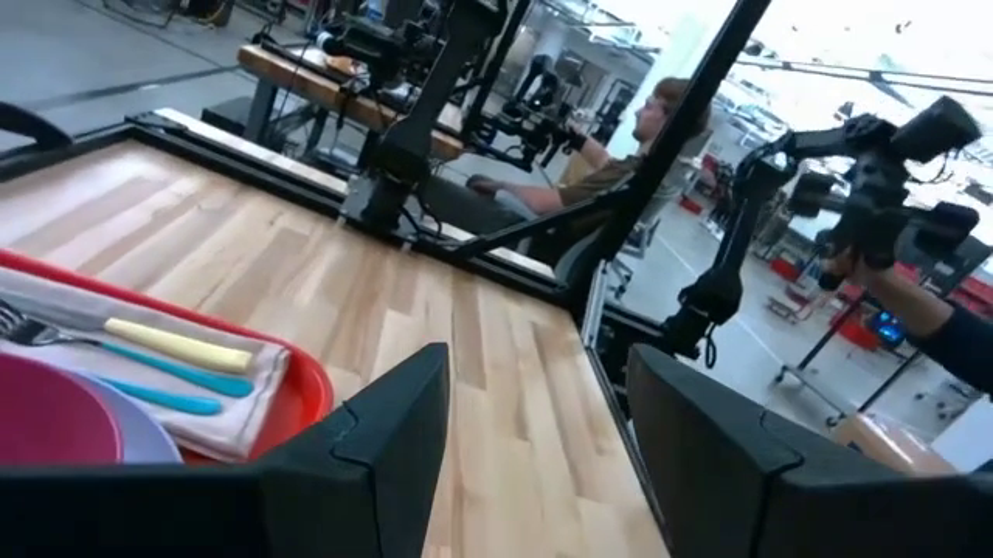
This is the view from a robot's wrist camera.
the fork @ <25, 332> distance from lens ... 36.2 cm
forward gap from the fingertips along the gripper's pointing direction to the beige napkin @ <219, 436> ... 19.7 cm
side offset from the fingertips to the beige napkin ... left: 20.9 cm
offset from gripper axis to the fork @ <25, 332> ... left: 35.6 cm / down: 10.2 cm
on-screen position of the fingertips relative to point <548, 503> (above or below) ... above
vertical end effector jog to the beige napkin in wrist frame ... down: 16.7 cm
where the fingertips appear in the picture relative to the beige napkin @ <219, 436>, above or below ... above
